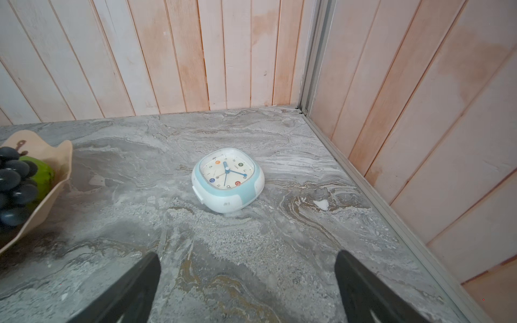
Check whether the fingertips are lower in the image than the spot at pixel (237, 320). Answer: No.
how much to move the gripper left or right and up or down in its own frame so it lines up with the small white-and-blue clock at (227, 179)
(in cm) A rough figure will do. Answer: 3 centimeters to the left, 5 centimeters down.
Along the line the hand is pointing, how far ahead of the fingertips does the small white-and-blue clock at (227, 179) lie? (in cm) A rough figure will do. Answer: 15 centimeters.
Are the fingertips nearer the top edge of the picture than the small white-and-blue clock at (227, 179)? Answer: No.
